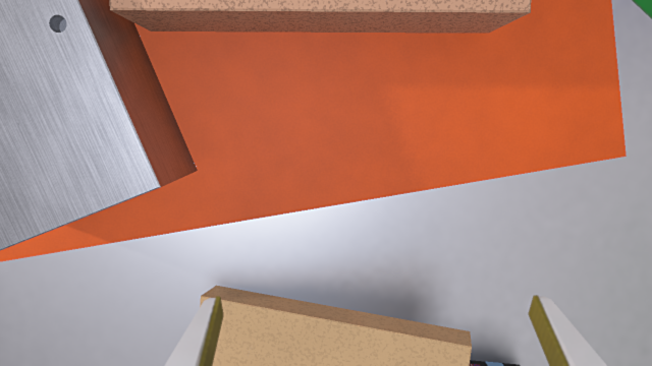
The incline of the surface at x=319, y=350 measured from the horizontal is 14 deg.
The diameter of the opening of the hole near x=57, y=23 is 7 mm.
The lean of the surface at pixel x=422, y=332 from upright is 1 deg.
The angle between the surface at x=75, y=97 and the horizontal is 0 deg.
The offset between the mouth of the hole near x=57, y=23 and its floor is 8 mm.
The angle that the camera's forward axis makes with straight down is 7 deg.
